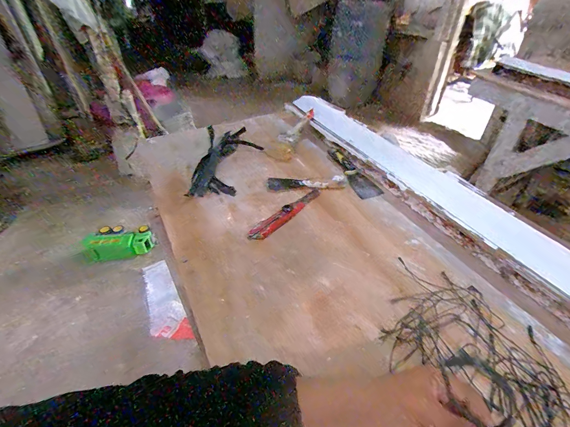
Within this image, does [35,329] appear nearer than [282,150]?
No

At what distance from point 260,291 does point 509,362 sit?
0.35 meters

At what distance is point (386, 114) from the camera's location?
2689 millimetres

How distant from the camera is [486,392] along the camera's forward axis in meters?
0.36

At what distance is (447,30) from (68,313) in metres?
2.89

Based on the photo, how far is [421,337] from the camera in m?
0.41

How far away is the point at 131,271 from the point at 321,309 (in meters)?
1.31

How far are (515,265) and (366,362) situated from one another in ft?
0.88

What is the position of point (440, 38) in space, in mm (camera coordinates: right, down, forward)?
(1153, -1302, 2223)

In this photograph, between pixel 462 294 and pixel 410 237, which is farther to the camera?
pixel 410 237

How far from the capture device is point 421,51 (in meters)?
2.36

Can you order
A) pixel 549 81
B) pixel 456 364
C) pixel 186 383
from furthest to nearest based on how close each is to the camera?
pixel 549 81
pixel 456 364
pixel 186 383

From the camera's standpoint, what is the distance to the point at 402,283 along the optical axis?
0.48 metres

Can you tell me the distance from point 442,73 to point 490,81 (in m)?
1.36

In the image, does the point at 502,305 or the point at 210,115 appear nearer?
the point at 502,305

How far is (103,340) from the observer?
3.974 ft

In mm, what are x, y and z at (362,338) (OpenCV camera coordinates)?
(107, 172, 413)

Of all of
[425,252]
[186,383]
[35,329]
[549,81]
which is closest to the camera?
[186,383]

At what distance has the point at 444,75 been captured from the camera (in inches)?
92.69

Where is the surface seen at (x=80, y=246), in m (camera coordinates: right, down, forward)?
(-0.973, 0.156, 1.425)

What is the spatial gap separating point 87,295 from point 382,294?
1396 mm

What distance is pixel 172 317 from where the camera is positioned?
129.3 cm

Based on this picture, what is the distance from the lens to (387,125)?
271.9cm
